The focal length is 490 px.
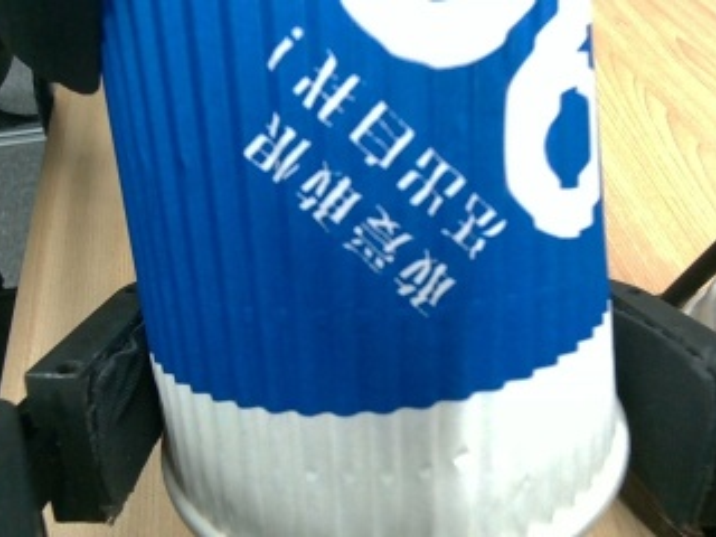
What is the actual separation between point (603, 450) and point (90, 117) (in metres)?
0.300

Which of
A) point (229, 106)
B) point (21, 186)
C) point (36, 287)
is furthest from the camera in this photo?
point (21, 186)

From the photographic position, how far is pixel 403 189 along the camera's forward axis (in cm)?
5.0

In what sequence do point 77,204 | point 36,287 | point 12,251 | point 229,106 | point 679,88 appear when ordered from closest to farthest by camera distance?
point 229,106 < point 36,287 < point 77,204 < point 679,88 < point 12,251

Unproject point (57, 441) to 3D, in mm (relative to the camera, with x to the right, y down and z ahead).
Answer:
(-40, 23, 62)

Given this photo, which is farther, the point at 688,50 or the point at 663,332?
the point at 688,50

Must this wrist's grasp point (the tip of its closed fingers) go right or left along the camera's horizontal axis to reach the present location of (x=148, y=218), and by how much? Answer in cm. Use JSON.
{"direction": "left", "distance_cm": 2.9}

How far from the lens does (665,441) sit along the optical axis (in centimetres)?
7.4

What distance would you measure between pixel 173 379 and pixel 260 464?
0.017 metres

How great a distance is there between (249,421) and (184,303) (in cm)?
1.7

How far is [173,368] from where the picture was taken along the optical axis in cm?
6.6

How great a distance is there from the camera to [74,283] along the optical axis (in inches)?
8.22

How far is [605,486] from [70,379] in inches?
2.95

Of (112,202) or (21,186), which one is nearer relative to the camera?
(112,202)

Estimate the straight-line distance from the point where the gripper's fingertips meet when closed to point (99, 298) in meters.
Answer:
0.148

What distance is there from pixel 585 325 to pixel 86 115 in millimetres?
300

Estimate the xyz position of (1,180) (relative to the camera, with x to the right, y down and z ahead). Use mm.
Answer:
(-789, -196, 1025)

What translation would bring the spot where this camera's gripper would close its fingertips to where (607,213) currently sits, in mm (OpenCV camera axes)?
(122, -34, 137)

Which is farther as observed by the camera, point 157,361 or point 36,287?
point 36,287

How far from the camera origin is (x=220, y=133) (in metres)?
0.050

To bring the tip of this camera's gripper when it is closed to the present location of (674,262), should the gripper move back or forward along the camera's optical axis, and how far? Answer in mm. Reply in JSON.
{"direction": "forward", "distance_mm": 121}

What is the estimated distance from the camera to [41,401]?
60 mm

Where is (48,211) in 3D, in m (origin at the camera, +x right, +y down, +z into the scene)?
(-0.154, -0.028, 0.232)

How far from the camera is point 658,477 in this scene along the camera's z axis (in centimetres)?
7.6

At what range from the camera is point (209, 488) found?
0.068 meters

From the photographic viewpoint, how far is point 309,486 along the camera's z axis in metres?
0.060
